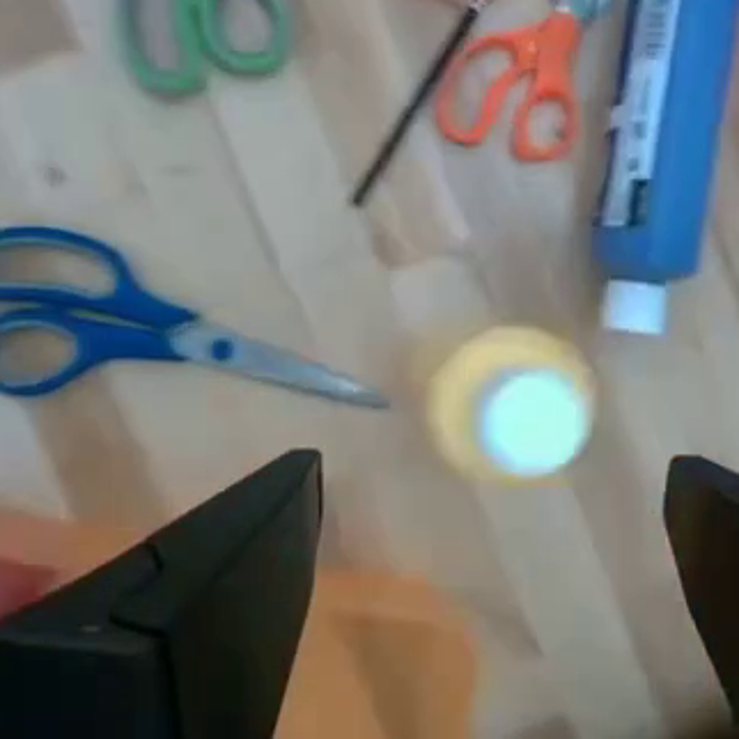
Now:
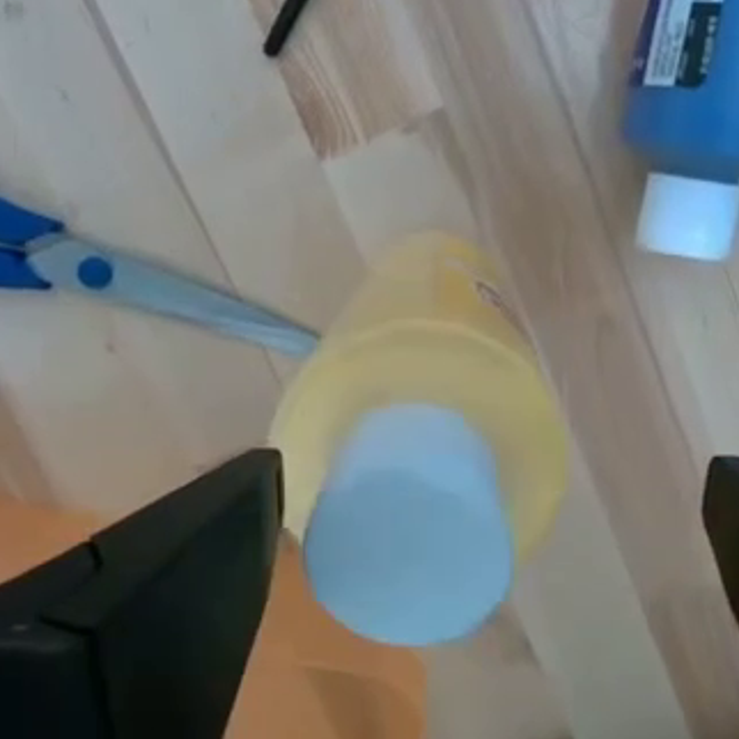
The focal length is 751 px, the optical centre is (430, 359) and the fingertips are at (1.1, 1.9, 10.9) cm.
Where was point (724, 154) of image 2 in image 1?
[654, 267]
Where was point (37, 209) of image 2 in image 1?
[181, 305]
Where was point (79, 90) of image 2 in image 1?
[219, 224]
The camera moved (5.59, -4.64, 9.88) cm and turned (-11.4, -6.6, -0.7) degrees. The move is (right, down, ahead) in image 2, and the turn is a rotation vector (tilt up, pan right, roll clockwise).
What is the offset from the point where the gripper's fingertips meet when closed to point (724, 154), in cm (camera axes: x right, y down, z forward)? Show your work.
Match in image 1: (654, 267)
Lens distortion: small
Without the rotation = (654, 267) rotated by (11.4, 6.6, 0.7) degrees = (768, 105)
Parallax in y = 105 - 154 = -49 px
Pixels from centre = 105 - 359 = -254 px
Depth = (focal length * move down - pixels from centre * move ahead) / parallax = (751 * (-4.64) - (-254) * 9.88) / (-49) = (-3484.64 - (-2509.52)) / (-49) = -975.12 / (-49) = 19.9 cm
Right of the camera = (x - centre x) * depth / focal length = (724 - 430) * 19.9 / 751 = 7.8 cm
Down from the camera = (y - centre y) * depth / focal length = (154 - 359) * 19.9 / 751 = -5.4 cm
Offset = (right, down, depth) - fingertips = (7.8, -5.4, 19.9) - (1.1, 1.9, 10.9) = (6.7, -7.3, 9.0) cm
Between the fingers? no
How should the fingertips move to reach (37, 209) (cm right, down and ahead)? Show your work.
Match in image 1: (181, 305)
Lens distortion: small
Without the rotation = (181, 305) rotated by (11.4, 6.6, 0.7) degrees = (269, 152)
Parallax in x = 269 - 37 = 232 px
Pixels from centre = 269 - 430 = -161 px
Depth = (focal length * move right - pixels from centre * move ahead) / parallax = (751 * 5.59 - (-161) * 9.88) / 232 = (4198.09 - (-1590.68)) / 232 = 5788.77 / 232 = 25.0 cm
Right of the camera = (x - centre x) * depth / focal length = (37 - 430) * 25.0 / 751 = -13.1 cm
Down from the camera = (y - centre y) * depth / focal length = (209 - 359) * 25.0 / 751 = -5.0 cm
Offset = (right, down, depth) - fingertips = (-13.1, -5.0, 25.0) - (1.1, 1.9, 10.9) = (-14.2, -6.9, 14.1) cm
Between the fingers? no
